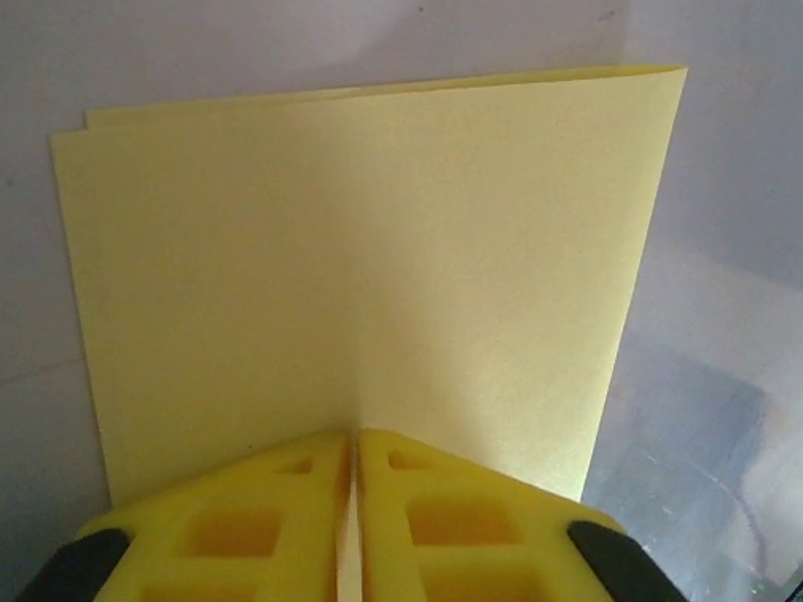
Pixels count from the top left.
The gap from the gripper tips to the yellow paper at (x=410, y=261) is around 1.3 in.
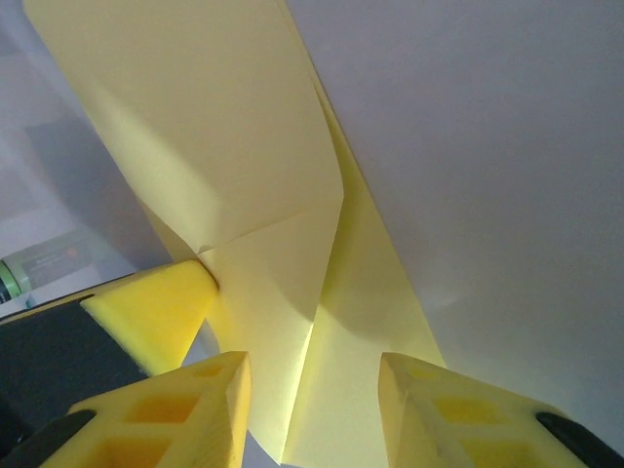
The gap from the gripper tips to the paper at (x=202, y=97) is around 3.0 in.
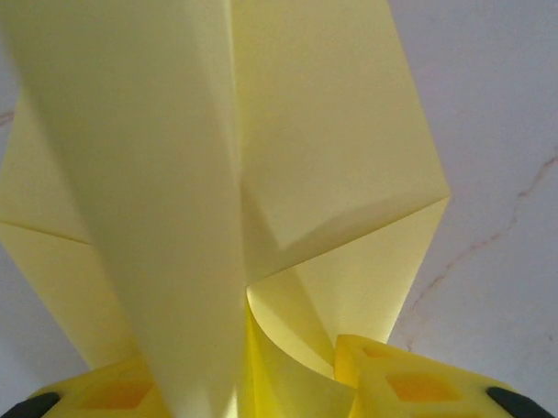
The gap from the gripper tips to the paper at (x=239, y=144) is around 2.1 in.
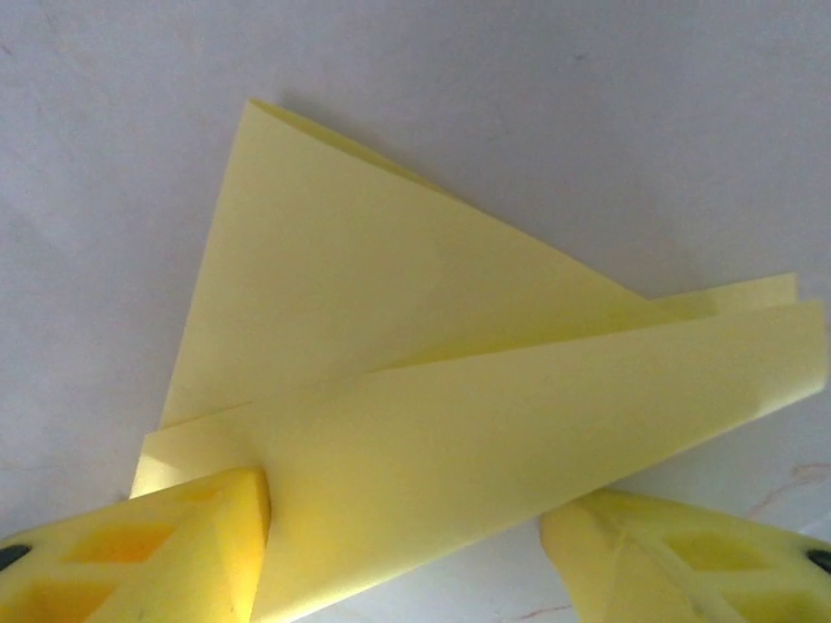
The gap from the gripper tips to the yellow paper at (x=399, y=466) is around 0.7 in.
